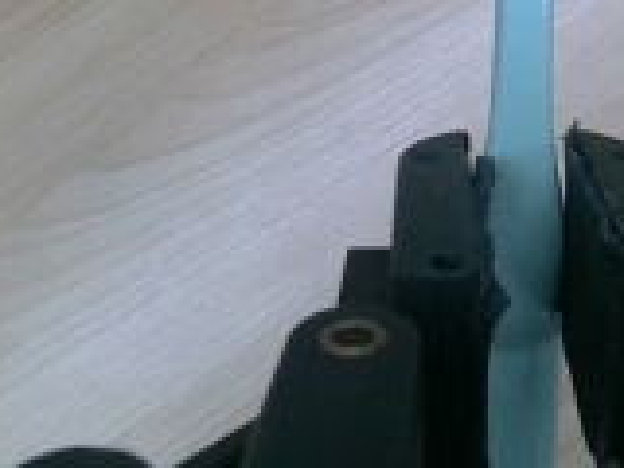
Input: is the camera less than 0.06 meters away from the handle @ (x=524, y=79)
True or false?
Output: false
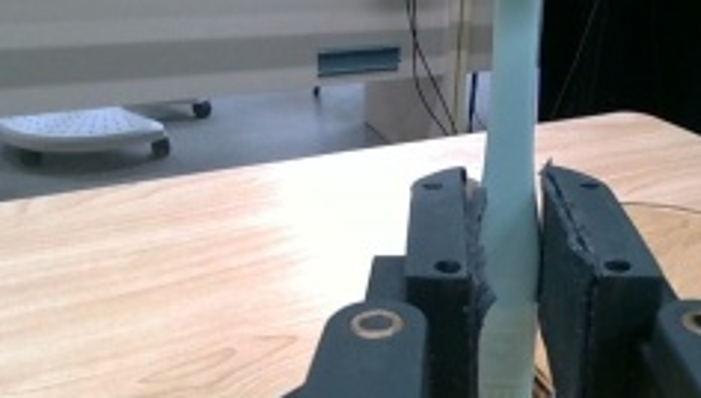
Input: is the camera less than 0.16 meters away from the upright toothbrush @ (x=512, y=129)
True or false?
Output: true
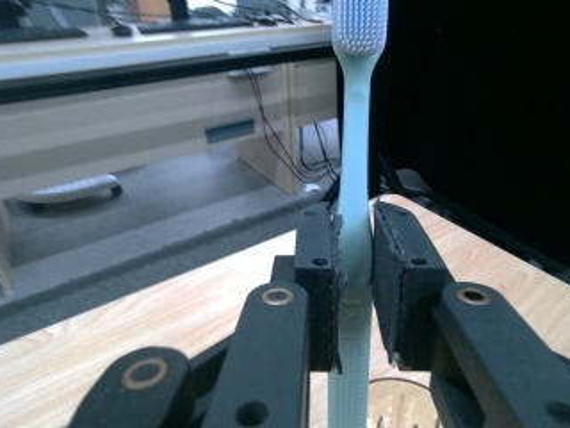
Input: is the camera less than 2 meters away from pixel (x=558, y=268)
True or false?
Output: true
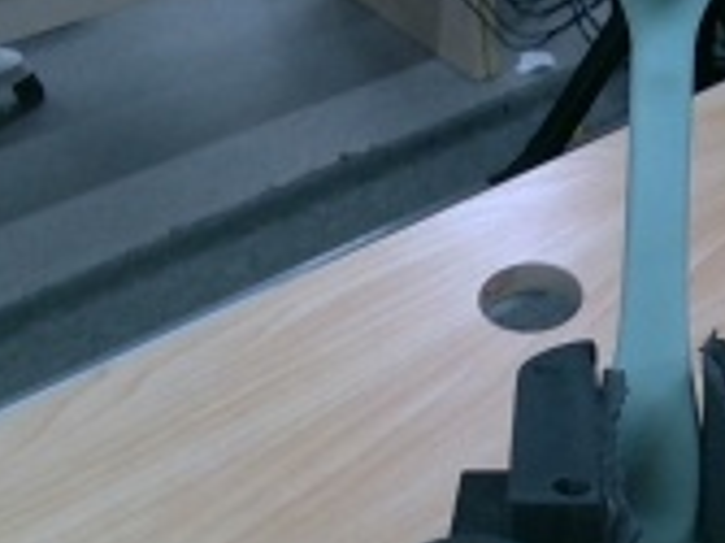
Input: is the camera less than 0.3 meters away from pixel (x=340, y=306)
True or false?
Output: false
